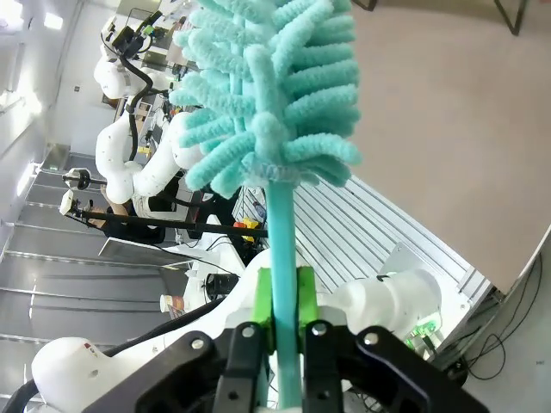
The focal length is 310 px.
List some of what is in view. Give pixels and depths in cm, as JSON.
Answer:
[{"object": "teal duster", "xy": [266, 85], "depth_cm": 9.2}]

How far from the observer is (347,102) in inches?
3.88

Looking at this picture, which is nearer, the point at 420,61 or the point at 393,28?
the point at 420,61

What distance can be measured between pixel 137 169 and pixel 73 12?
215.45 inches

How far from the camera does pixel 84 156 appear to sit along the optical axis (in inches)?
220.72

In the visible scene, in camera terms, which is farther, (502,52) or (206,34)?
(502,52)

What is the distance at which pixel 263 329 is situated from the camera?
107mm

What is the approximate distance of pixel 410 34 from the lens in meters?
0.553

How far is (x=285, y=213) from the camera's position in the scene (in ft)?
0.364

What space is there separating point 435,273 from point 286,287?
60.9 cm

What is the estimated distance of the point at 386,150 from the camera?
1.969ft

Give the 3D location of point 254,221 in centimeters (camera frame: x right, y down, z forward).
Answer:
(-8.4, 3.3, 122.6)

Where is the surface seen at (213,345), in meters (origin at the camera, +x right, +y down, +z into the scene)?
(-0.021, 0.044, 0.096)

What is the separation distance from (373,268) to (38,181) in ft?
18.021

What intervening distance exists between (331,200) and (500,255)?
22.24 inches

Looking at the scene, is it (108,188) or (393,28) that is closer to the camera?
(393,28)

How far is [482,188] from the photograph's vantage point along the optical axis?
1.399 ft

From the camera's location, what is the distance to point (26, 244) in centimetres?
321.1
